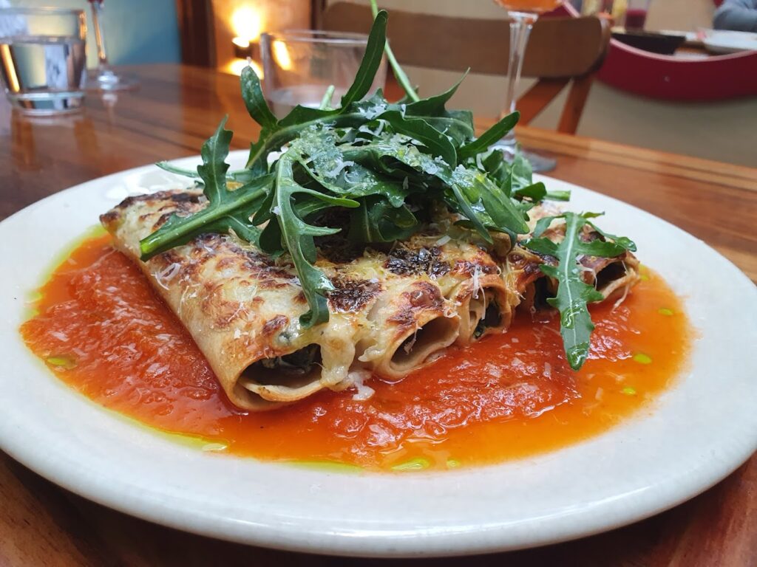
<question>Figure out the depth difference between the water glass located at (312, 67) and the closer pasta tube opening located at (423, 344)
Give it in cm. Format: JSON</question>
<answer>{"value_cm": 21.7}</answer>
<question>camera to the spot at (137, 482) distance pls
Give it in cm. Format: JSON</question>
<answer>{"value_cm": 21.0}</answer>
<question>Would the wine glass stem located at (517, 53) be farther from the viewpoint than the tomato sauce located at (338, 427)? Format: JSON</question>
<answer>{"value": true}</answer>
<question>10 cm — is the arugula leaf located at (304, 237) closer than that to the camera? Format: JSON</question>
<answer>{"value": false}</answer>
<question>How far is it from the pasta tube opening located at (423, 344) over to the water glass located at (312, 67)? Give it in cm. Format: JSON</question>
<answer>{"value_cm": 27.0}</answer>
